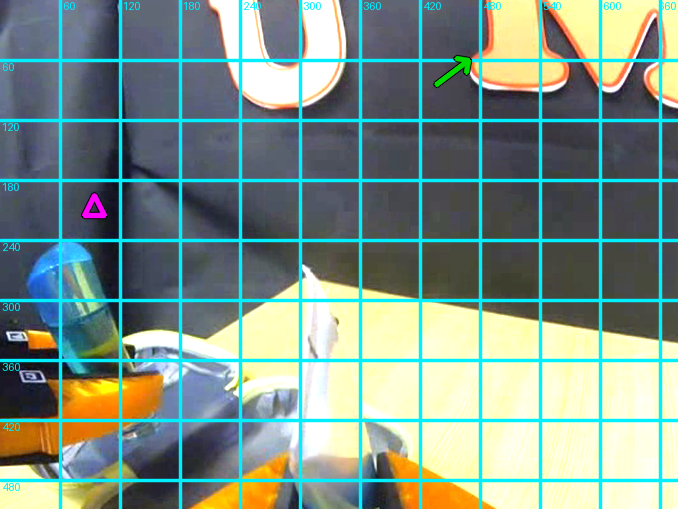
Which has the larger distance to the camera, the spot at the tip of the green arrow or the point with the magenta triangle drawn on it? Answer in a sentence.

the point with the magenta triangle drawn on it

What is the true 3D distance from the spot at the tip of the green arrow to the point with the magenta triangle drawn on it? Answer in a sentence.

I get 0.715m.

